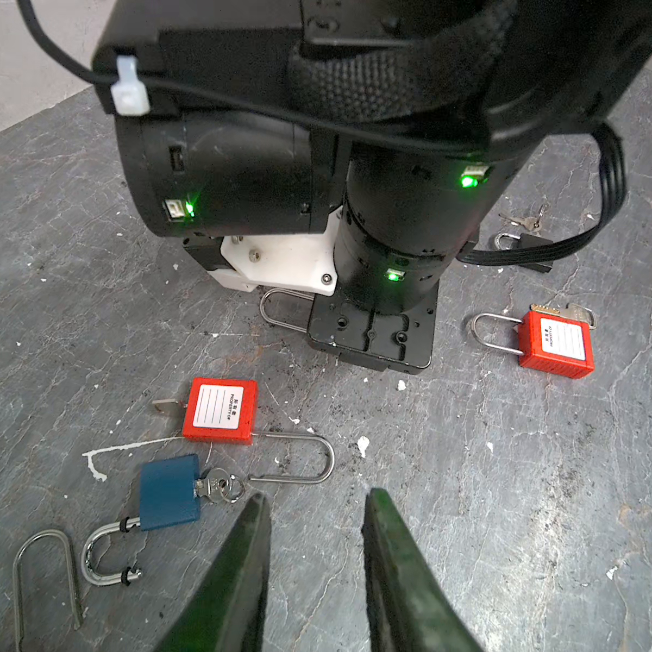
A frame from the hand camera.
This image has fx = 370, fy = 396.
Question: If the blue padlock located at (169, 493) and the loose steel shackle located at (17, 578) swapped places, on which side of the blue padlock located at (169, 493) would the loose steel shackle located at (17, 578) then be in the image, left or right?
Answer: right

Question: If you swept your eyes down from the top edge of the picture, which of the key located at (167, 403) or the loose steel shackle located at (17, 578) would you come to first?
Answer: the key

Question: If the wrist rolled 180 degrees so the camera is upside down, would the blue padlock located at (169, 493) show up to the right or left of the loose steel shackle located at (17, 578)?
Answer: left

